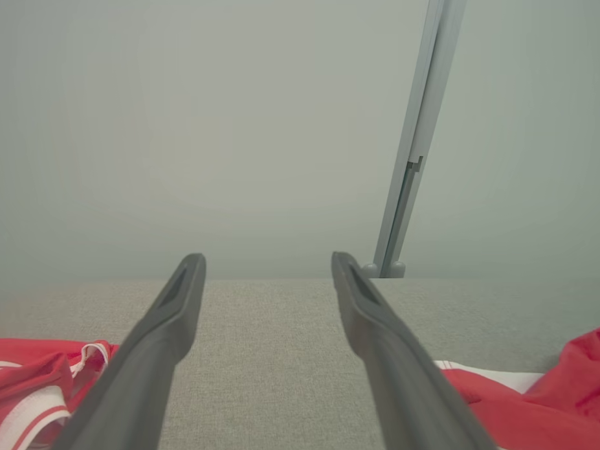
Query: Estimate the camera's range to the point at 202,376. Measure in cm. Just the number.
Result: 27.1
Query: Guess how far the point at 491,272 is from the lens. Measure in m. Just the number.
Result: 0.878
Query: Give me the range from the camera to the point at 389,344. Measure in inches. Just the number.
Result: 2.8
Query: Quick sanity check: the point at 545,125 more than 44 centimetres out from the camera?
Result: Yes.
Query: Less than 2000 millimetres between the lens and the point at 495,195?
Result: Yes.
